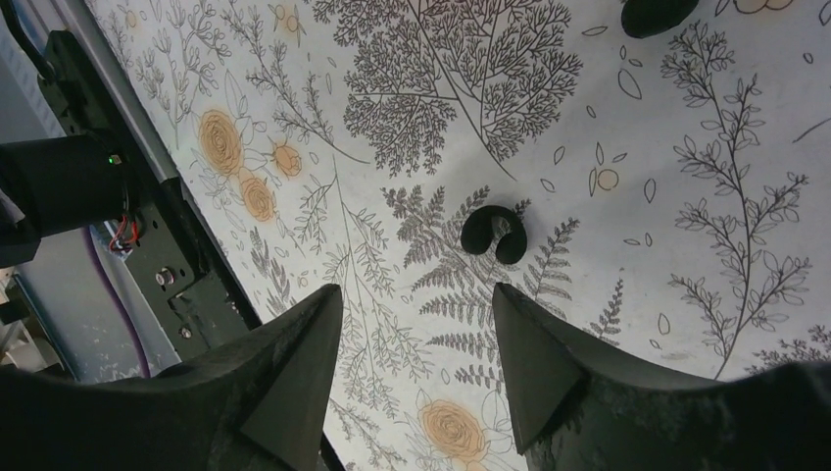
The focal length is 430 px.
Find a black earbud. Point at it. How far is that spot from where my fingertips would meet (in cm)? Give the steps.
Where the fingertips would meet: pixel (417, 292), depth ≈ 14.9 cm
Black earbud: pixel (477, 230), depth ≈ 17.6 cm
Ahead = object depth − fingertip depth = 17.6 − 14.9 = 2.7 cm
Right of the fingertips ≈ 2.5 cm
Down from the fingertips ≈ -2.3 cm
Distance = √(ahead² + right² + down²) = √(2.7² + 2.5² + (-2.3)²) = 4.3 cm
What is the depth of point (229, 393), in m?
0.06
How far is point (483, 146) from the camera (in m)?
0.17
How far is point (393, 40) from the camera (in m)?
0.17
